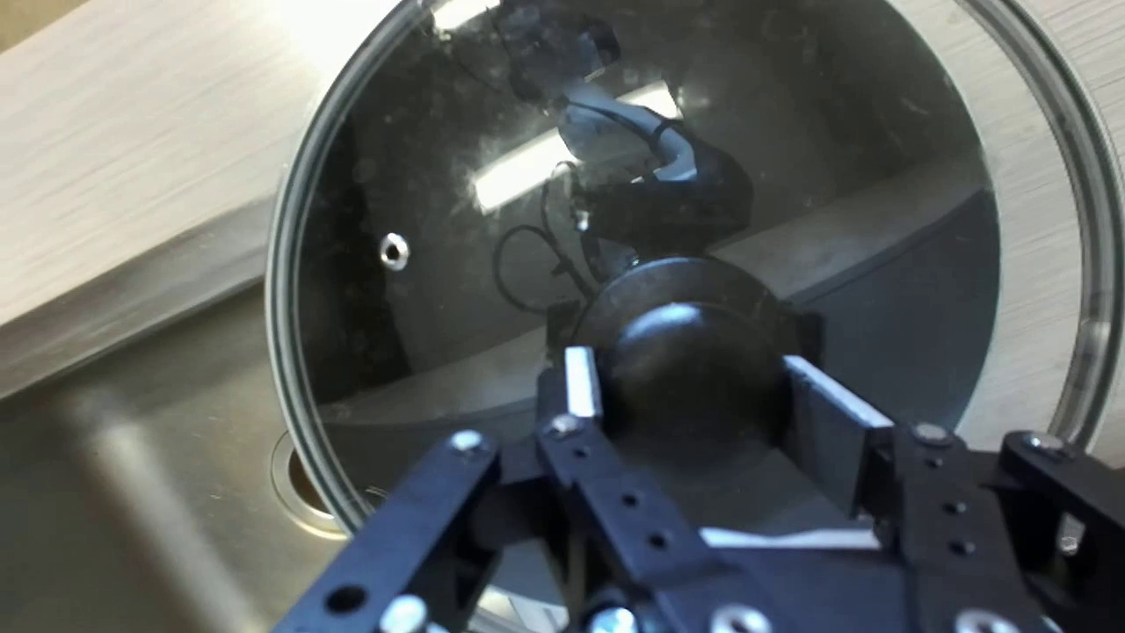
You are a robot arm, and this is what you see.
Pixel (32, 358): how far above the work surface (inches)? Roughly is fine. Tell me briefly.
It's 0 inches up.
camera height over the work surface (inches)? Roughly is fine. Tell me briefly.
It's 13 inches up.
